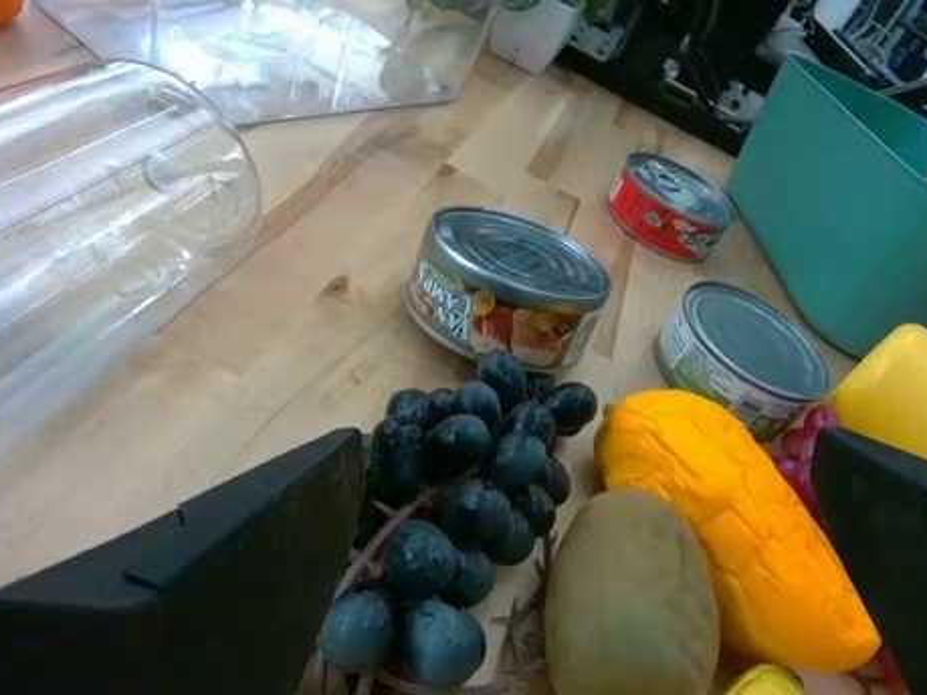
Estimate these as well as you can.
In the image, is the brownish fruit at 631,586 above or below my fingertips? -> Below
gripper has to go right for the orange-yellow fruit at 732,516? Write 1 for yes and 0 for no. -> 1
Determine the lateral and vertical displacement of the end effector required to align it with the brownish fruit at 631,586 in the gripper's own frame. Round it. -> 1 inch right; 3 inches down
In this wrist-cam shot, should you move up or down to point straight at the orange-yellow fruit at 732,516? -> Down
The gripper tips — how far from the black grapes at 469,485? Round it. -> 3 inches
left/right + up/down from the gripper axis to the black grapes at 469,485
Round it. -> 1 inch left, then 2 inches down
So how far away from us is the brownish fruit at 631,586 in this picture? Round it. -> 7 inches
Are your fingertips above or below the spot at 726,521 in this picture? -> Above
